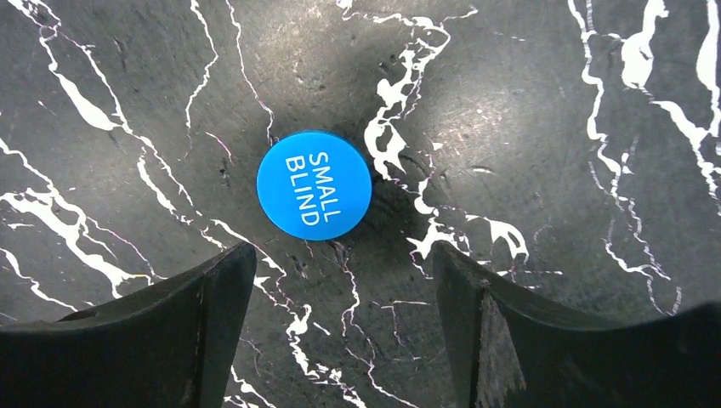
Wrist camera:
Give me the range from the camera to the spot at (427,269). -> Approx. 7.2in
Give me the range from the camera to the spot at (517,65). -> Approx. 5.8in
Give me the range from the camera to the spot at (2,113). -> Approx. 6.0in
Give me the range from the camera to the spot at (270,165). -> Approx. 6.2in
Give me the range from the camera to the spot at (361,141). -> Approx. 6.2in
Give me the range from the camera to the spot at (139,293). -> Approx. 3.6in
